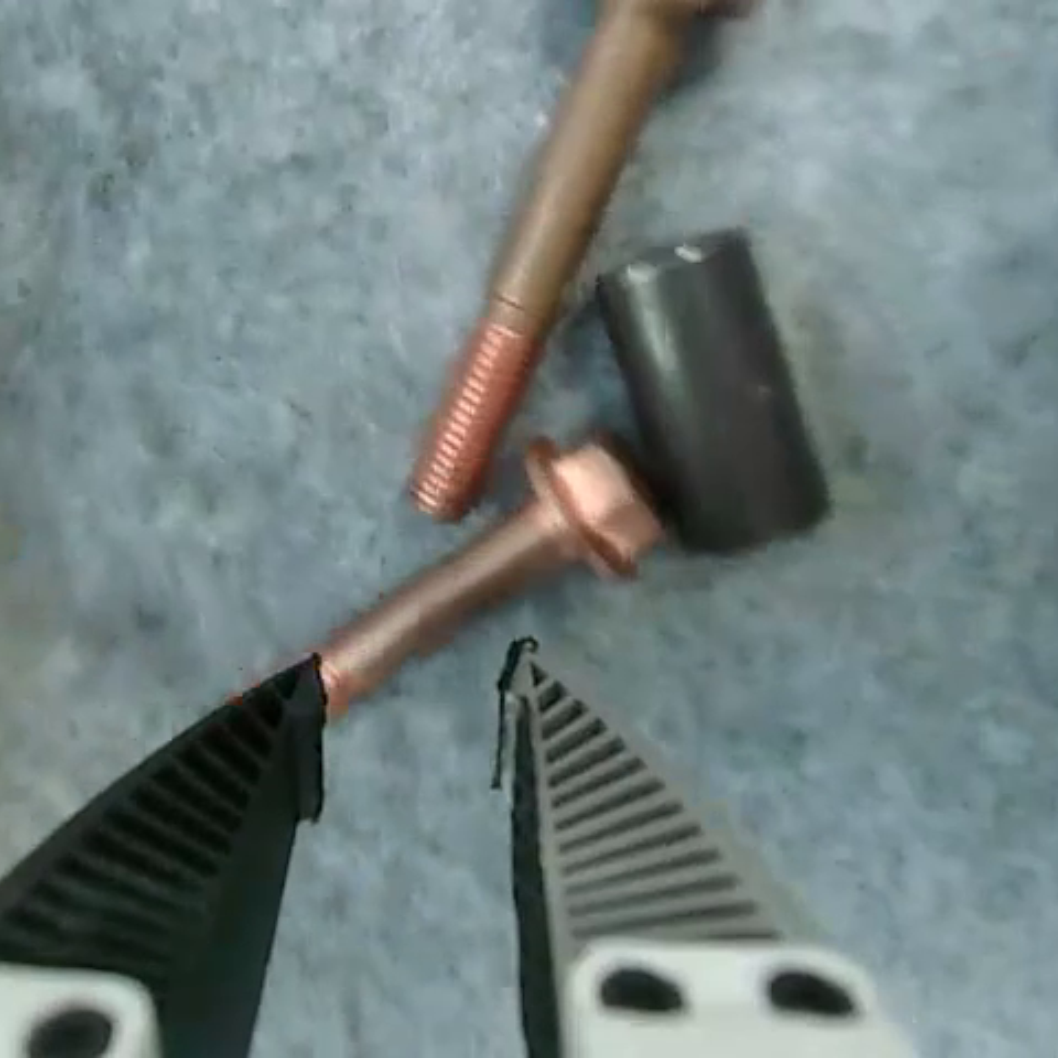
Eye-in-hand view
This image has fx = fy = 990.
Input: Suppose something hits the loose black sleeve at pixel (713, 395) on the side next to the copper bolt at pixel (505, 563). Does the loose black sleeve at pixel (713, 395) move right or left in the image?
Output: right
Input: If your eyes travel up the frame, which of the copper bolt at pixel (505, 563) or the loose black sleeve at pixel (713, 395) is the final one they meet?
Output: the loose black sleeve
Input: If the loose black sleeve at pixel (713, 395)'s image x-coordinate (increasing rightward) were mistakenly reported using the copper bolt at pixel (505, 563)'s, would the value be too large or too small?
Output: too small
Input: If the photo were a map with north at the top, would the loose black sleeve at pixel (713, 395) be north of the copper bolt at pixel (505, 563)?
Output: yes
